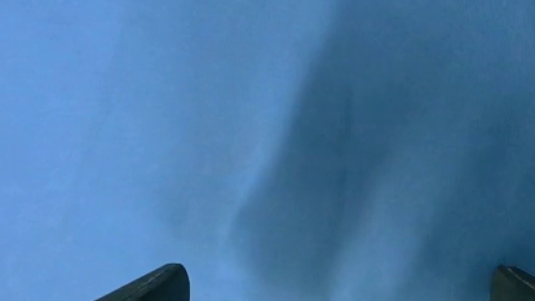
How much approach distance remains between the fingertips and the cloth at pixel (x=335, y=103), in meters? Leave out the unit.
0.04
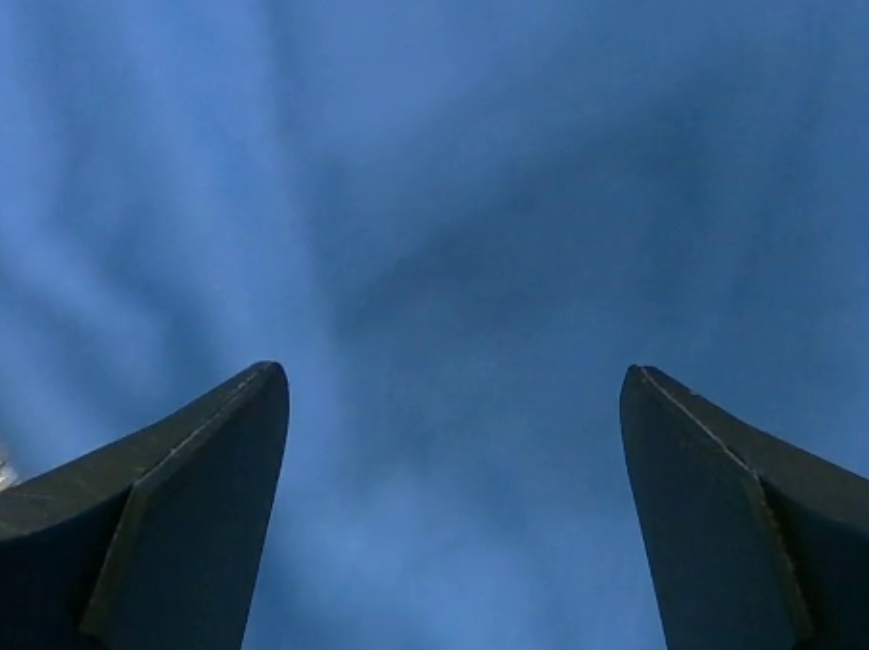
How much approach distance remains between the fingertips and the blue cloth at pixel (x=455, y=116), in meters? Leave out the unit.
0.05
